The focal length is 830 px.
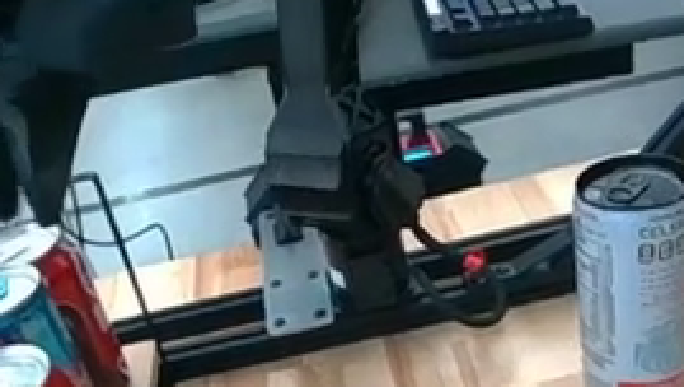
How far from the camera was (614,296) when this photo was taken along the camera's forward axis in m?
0.43

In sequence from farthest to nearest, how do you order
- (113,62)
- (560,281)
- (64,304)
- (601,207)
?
(560,281) → (64,304) → (601,207) → (113,62)

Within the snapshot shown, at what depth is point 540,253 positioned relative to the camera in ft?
2.00

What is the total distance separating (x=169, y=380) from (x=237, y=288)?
0.374 feet

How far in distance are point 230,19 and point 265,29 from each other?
0.05m

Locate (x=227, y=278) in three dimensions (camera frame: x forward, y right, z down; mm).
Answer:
(703, -100, 74)

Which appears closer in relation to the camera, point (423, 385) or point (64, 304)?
point (64, 304)

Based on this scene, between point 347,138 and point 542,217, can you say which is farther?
point 542,217

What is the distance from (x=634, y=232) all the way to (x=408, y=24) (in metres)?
0.61

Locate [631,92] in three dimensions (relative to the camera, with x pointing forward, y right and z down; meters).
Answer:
(2.945, 0.960, -0.327)

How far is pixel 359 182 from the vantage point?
55.0 cm

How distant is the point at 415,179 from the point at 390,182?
0.04 m

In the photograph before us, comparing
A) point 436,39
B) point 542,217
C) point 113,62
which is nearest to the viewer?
point 113,62

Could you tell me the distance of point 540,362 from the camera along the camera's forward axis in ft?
1.80

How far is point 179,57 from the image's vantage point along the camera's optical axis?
931mm

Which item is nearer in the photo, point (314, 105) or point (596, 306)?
point (596, 306)

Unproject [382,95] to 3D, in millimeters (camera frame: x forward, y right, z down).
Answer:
(861, 38, -97)

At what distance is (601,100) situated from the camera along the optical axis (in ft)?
9.63

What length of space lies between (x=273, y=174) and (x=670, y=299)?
255mm

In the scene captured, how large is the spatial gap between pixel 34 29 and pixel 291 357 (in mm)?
367

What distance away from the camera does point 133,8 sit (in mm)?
291

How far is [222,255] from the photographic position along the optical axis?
2.415 ft

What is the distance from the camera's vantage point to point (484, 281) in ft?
1.93
